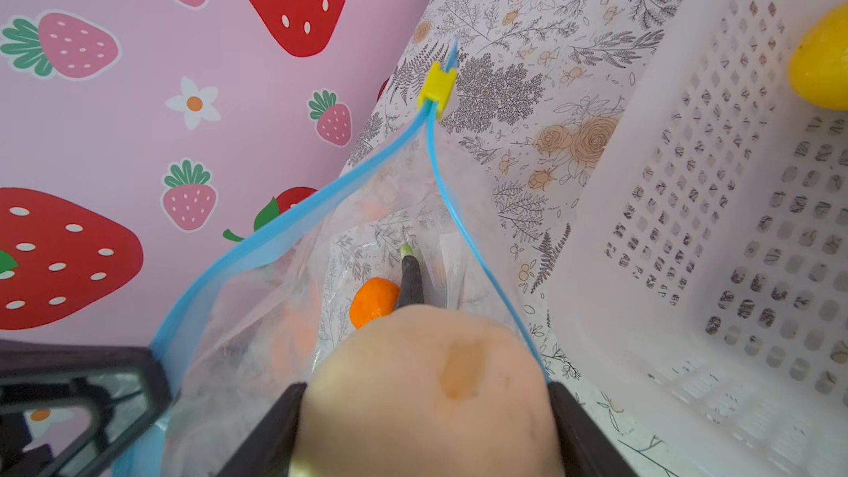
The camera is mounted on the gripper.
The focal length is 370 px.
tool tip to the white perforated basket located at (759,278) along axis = 107 mm.
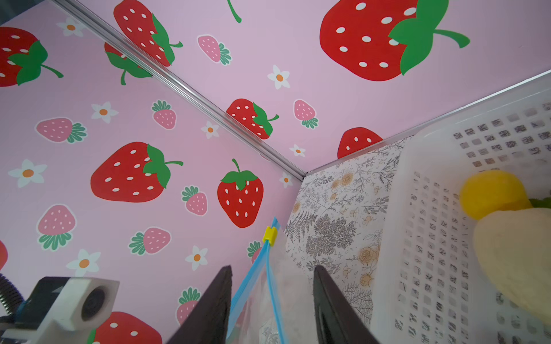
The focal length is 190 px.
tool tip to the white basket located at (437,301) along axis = 51 mm.
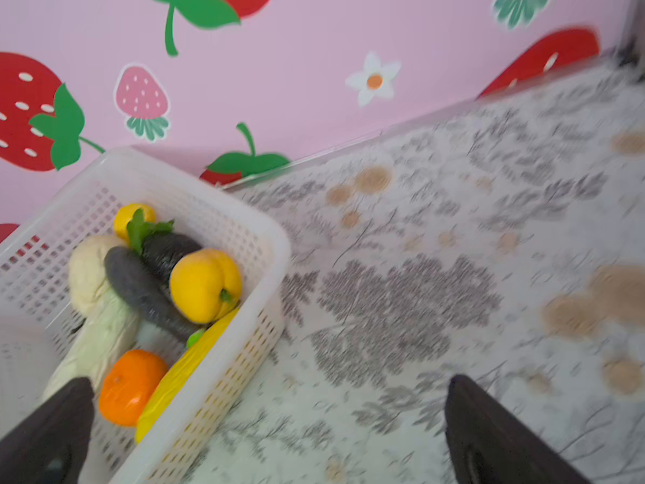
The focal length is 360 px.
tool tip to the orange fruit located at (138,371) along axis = 150 mm.
